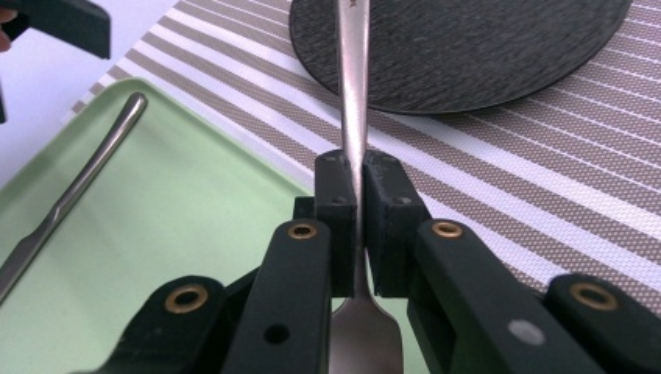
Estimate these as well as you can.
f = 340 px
* **straight-line distance the handle at 354,94 to point 577,41:** 6.3 inches
* **the handle at 354,94 camera distance:** 3.8 inches
* **farthest of point 577,41 and point 289,78:** point 289,78
* **point 117,128 z-depth:** 10.4 inches
* **distance camera to point 638,151:** 6.6 inches
* **true distance point 638,151 to point 289,78:** 8.4 inches
* **camera-to-point 440,134 distance:** 7.9 inches
